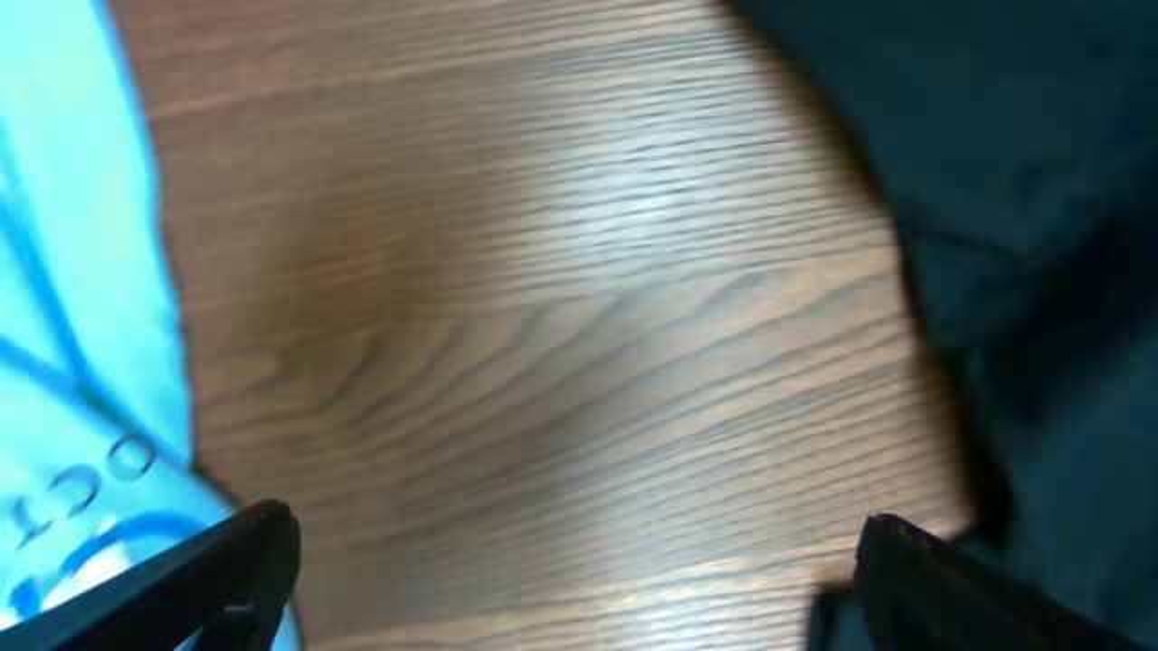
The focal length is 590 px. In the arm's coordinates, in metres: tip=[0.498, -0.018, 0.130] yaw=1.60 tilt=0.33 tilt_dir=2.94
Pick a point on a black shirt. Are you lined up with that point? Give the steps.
Black shirt: at (1032, 235)
Spot straight below the gripper: (551, 365)
Error right in the image ≈ 0.193 m
Error up in the image ≈ 0.052 m
Image right, in the arm's axes = (cos(yaw), sin(yaw)) = (cos(1.60), sin(1.60)) = (-0.029, 1.000)
Image up, in the arm's axes = (-sin(yaw), cos(yaw)) = (-1.000, -0.029)
Move = error right × image right + error up × image up = 0.193 × (-0.029, 1.000) + 0.052 × (-1.000, -0.029) = (-0.058, 0.191) m
Target = tip + move = (0.498, -0.018) + (-0.058, 0.191) = (0.440, 0.173) m
Distance to move = √((-0.058)² + 0.191²) = 0.200 m
Lined up (within 0.02 m)? 0.200 ≥ 0.02, so no
